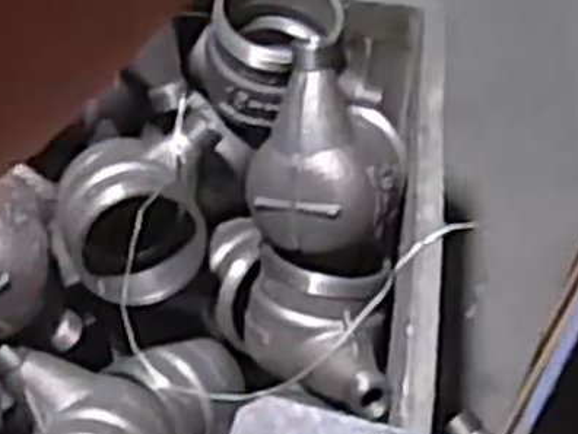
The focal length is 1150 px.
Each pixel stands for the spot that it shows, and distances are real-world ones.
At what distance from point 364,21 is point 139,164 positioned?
0.616ft

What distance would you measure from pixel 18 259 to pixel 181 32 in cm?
18.8

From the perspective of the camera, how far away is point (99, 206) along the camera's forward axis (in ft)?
2.145

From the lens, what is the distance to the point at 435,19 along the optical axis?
731 mm

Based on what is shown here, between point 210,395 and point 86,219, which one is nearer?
point 86,219

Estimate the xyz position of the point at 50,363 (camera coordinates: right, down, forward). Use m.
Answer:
(-0.141, 0.086, 0.674)

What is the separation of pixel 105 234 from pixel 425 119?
0.202 meters

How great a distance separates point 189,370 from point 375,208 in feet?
0.529

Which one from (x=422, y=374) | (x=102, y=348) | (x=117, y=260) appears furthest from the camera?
(x=102, y=348)

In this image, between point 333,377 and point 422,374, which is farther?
point 333,377

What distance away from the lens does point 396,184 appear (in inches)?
27.44

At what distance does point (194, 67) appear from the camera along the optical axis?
2.363 feet

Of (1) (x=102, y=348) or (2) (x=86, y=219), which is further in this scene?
(1) (x=102, y=348)

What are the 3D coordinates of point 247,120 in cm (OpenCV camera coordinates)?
(-2.6, -6.0, 72.1)

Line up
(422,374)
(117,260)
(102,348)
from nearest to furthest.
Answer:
(422,374) → (117,260) → (102,348)

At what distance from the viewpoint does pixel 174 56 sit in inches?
27.74

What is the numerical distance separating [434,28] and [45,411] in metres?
0.333

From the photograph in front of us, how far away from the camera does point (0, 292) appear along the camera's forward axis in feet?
2.068

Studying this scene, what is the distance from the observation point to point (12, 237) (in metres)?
0.633

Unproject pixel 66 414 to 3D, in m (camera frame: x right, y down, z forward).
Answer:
(-0.129, 0.114, 0.663)

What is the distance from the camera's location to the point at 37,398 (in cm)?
66.6

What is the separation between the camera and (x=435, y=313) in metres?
0.624
